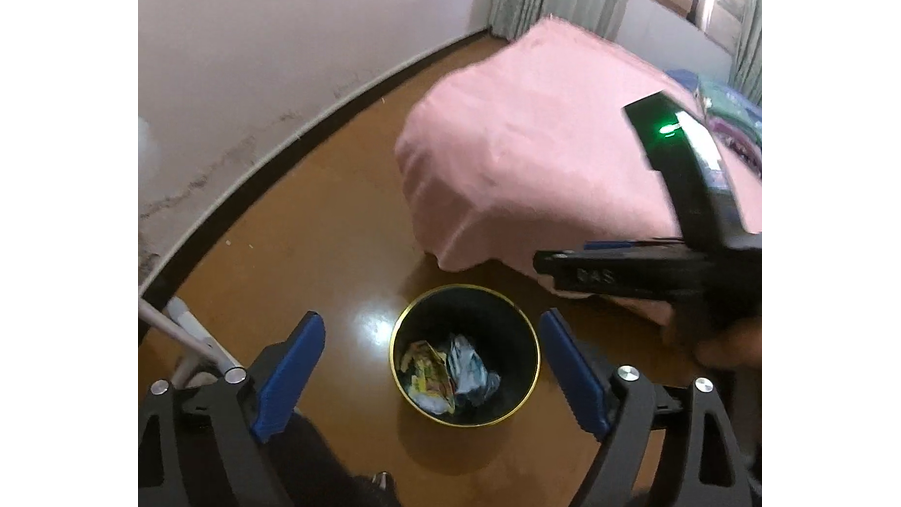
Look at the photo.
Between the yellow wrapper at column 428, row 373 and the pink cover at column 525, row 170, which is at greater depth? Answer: yellow wrapper
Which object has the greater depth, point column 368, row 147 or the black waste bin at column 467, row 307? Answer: point column 368, row 147
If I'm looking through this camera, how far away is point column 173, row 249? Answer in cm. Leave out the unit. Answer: 56.4
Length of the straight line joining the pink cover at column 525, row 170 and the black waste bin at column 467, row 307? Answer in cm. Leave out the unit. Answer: 26.8
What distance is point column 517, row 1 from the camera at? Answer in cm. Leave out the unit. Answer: 179.7
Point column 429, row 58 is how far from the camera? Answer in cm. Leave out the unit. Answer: 147.6
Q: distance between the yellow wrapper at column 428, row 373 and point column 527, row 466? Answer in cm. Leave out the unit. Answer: 33.5
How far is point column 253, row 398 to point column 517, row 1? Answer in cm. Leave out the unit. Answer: 280.8
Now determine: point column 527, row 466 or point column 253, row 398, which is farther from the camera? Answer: point column 527, row 466
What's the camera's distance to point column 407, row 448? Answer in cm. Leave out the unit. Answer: 54.2
